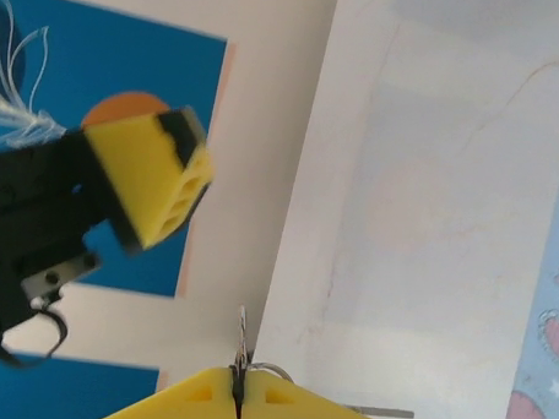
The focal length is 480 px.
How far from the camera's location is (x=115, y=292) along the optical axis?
0.740m

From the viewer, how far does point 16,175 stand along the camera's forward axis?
188mm

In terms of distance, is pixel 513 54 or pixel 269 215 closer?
pixel 513 54

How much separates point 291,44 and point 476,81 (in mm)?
441

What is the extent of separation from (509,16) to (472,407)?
0.855 ft

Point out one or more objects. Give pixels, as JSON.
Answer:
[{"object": "thin wire ring", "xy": [243, 331]}, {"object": "key", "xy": [380, 413]}]

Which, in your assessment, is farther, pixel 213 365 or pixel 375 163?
pixel 213 365

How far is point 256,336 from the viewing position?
81.0 centimetres

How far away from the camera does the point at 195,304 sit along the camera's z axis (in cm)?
77.7

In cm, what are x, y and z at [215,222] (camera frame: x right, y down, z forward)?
(-10.4, 2.1, 76.5)

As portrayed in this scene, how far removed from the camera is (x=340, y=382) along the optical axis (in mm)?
468

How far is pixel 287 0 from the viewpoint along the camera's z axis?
746 mm

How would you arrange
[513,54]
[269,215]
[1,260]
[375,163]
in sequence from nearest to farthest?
[1,260]
[513,54]
[375,163]
[269,215]

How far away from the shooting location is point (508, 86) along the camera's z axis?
33.3 cm

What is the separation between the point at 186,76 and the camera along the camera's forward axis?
28.46 inches

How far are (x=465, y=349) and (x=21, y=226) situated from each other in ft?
0.903

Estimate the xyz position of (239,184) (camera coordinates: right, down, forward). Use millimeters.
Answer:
(-64, -40, 766)

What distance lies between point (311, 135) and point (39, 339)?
1.684 feet
